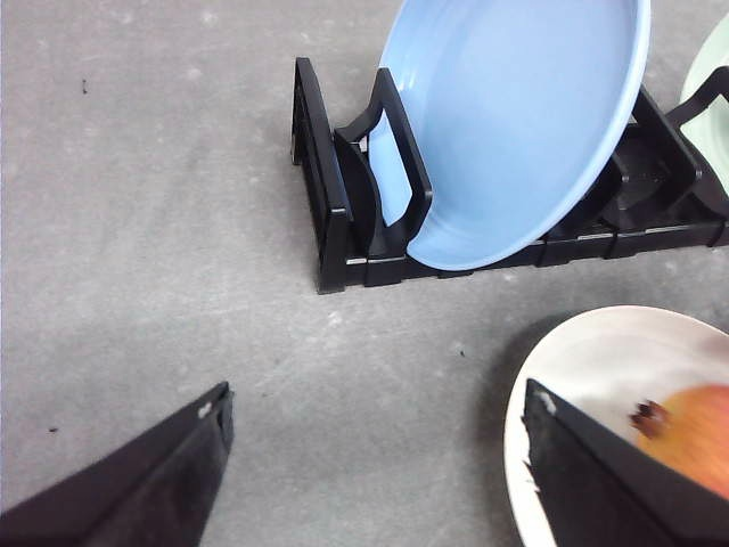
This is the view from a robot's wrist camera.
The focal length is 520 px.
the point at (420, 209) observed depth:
11 in
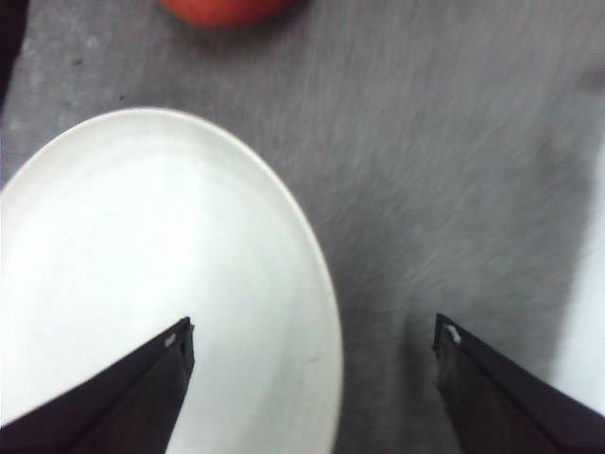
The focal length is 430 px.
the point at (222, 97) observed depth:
8 in
